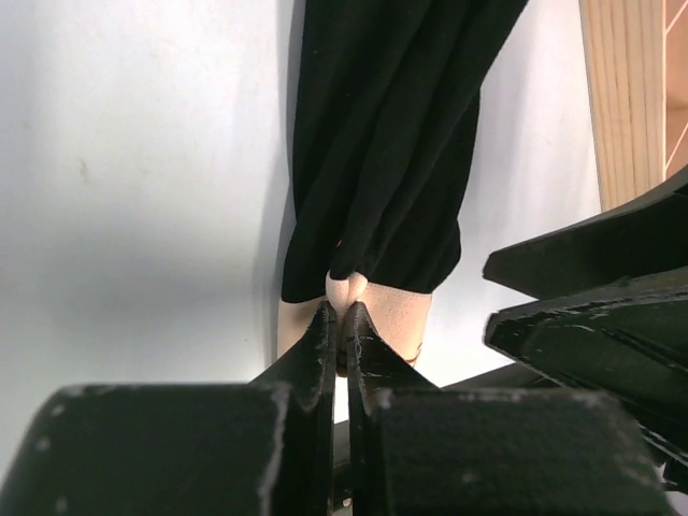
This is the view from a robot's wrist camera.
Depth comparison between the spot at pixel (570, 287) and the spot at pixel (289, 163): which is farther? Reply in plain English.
The spot at pixel (570, 287) is further.

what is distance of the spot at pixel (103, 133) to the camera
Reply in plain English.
Approximately 10.9 cm.

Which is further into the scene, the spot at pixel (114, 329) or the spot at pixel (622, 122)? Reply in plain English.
The spot at pixel (622, 122) is farther.

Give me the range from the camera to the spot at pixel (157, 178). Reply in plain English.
Maybe 12.0 cm.

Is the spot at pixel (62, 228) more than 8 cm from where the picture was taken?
yes

